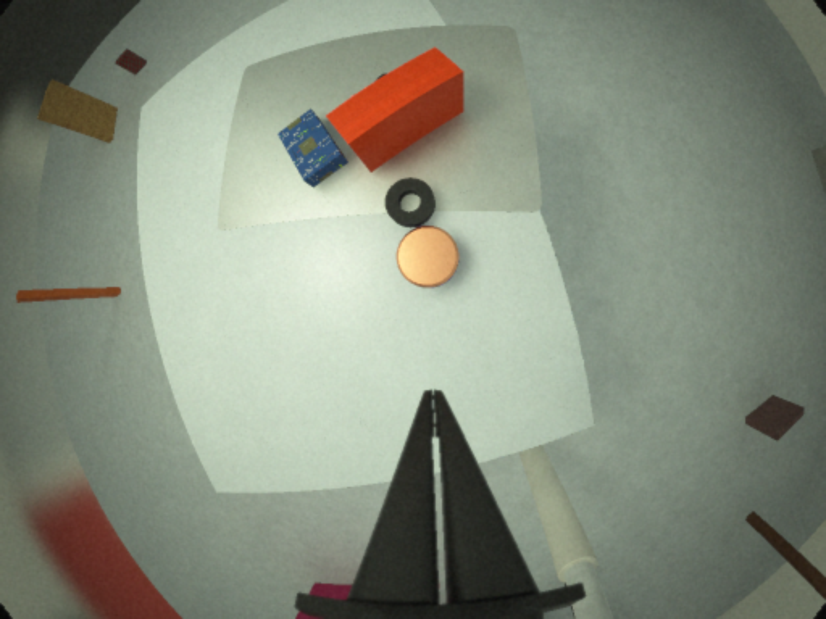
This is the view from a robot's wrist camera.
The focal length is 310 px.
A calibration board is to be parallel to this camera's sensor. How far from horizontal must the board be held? 9 degrees
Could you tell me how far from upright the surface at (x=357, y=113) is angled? 90 degrees
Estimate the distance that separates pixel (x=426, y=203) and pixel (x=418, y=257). 3.1 in
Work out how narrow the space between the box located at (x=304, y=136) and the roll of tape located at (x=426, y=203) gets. 3.6 in
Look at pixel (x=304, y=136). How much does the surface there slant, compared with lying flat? 0 degrees
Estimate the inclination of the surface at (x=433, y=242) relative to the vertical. 90 degrees
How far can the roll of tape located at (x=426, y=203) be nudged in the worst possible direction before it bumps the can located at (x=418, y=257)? 0.3 in
